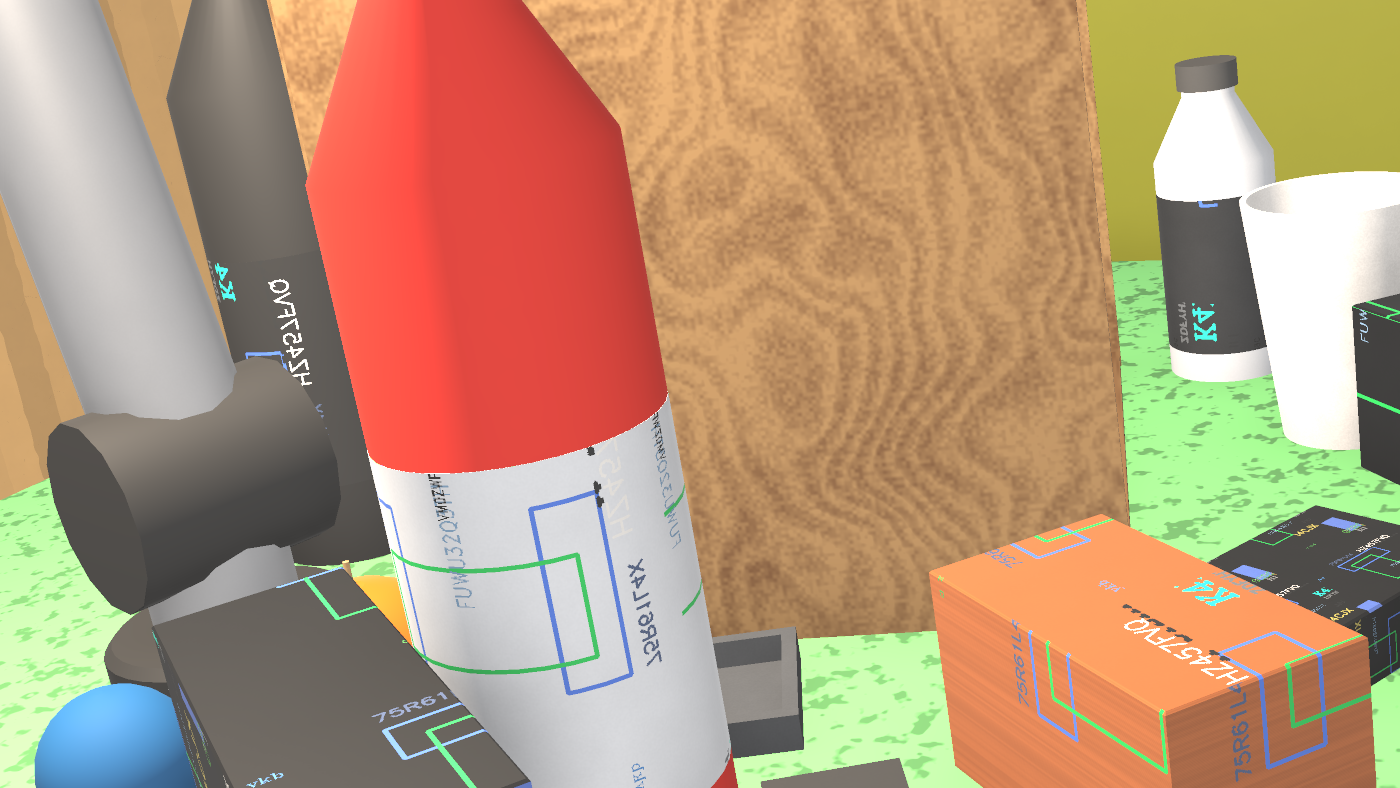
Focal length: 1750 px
Input: Please report the distance between the lens and the bottle near 1210,225.
(1) 87.9 cm (2) 148.8 cm
Output: (1) 87.9 cm
Input: Please report the distance between the lens and the cup near 1321,290.
(1) 76.2 cm (2) 20.7 cm (3) 39.8 cm (4) 146.0 cm
Output: (1) 76.2 cm
Input: Please report the distance between the lens and the box near 1143,671.
(1) 66.7 cm (2) 47.5 cm (3) 33.9 cm
Output: (2) 47.5 cm
Input: Please report the distance between the lens and the spot at 1086,697.
(1) 32.6 cm (2) 48.8 cm
Output: (2) 48.8 cm
Input: Please report the distance between the lens and the spot at 814,75.
(1) 272.2 cm (2) 130.2 cm (3) 62.3 cm (4) 29.8 cm
Output: (3) 62.3 cm
Input: Please report the distance between the lens and the spot at 630,598.
(1) 48.6 cm (2) 28.5 cm
Output: (1) 48.6 cm
Input: How far is the spot at 1314,387 from me, looking through this camera?
(1) 78.4 cm (2) 45.1 cm
Output: (1) 78.4 cm
